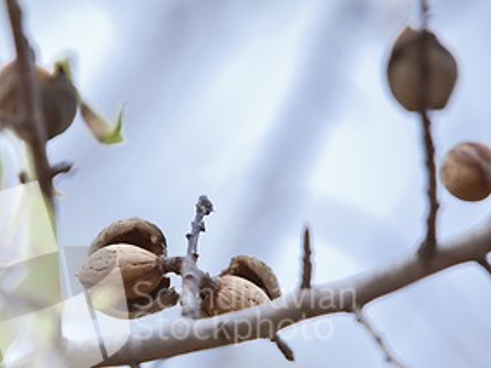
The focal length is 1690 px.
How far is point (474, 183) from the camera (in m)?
0.648
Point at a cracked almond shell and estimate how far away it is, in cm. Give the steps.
Location: (127, 266)
Endpoints: (82, 266), (162, 273)
Size in the image = sqrt((162 - 82)^2 + (273 - 266)^2) = 80 px
Physical size: about 3.2 cm
Distance = focal length * physical size / size in the image = 1690 * 3.2 / 80 = 67.6 cm
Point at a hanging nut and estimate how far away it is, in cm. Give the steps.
Location: (132, 269)
Endpoints: (122, 221), (134, 316)
Size in the image = sqrt((134 - 122)^2 + (316 - 221)^2) = 96 px
Physical size: about 3.9 cm
Distance = focal length * physical size / size in the image = 1690 * 3.9 / 96 = 68.7 cm
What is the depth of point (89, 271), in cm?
68.3
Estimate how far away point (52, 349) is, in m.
0.617
